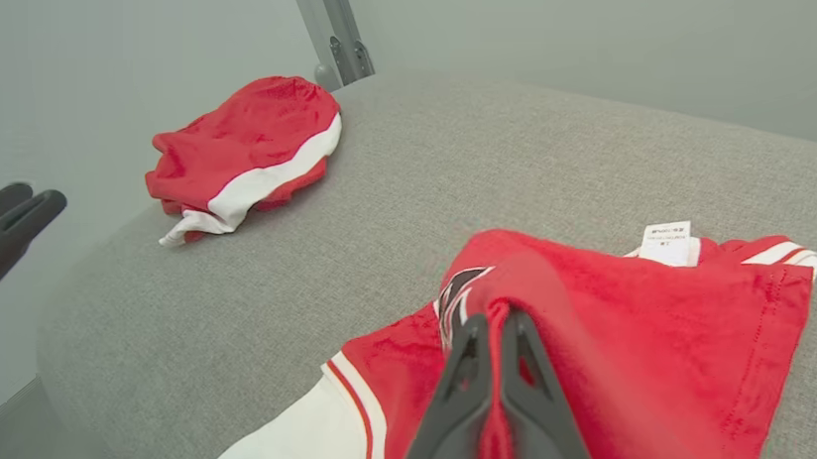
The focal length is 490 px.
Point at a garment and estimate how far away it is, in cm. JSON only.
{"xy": [248, 153], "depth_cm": 42.6}
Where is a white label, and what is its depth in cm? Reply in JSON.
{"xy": [666, 237], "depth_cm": 28.4}
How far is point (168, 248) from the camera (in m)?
0.419
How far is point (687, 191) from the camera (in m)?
0.348
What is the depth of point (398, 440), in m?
0.238
